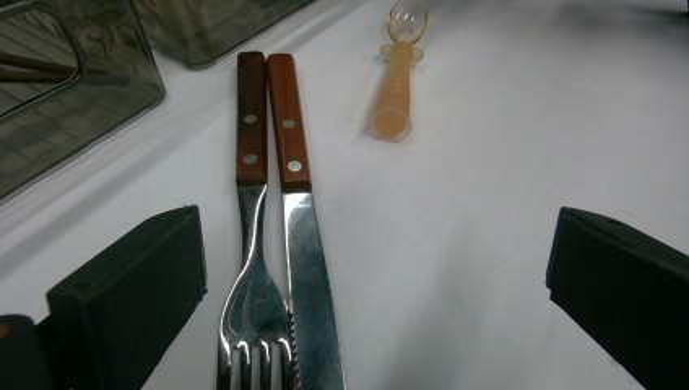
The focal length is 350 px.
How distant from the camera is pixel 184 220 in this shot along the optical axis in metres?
0.074

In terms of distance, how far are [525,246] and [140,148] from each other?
0.591 ft

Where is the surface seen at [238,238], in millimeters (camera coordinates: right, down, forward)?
(-43, 17, 142)

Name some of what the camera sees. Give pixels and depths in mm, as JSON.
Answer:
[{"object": "fork", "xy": [252, 268], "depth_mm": 131}, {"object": "knife", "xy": [301, 251], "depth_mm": 137}]

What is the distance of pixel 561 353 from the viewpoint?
0.123m

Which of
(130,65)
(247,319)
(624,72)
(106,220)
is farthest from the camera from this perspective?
(624,72)

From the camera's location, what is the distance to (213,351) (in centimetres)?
11.5

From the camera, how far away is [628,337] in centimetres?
6.6

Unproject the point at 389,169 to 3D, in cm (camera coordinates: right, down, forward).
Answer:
(2.1, -1.2, 17.0)

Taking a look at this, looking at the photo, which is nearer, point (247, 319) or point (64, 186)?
point (247, 319)

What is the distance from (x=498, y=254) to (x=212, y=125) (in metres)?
0.148

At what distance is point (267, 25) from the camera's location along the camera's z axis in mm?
236

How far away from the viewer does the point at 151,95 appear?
7.10 inches

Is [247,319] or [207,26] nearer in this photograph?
[247,319]

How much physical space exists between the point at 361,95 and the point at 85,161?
0.466 feet

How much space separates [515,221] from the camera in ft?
0.515

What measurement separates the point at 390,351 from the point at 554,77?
0.699 ft

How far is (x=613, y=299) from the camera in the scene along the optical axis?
2.70 inches
